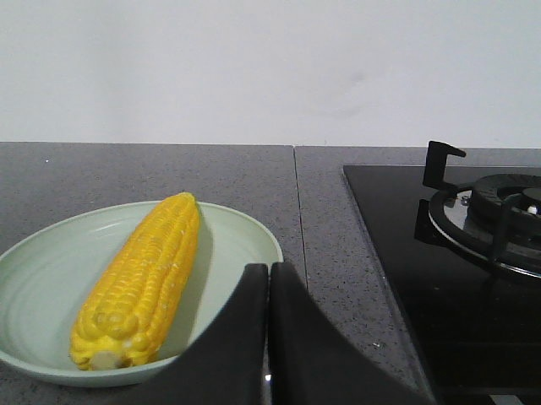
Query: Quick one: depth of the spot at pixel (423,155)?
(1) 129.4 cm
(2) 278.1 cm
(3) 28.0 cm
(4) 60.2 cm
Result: 4
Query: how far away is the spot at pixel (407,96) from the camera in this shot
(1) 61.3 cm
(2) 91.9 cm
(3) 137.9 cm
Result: 1
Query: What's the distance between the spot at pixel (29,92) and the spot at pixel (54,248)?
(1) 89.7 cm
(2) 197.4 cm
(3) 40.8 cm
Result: 3
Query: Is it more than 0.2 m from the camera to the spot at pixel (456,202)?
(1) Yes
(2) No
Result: 1
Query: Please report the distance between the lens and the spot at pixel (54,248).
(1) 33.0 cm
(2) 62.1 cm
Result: 1
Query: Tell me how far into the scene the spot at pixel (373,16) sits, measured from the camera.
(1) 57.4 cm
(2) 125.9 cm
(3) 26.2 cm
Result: 1
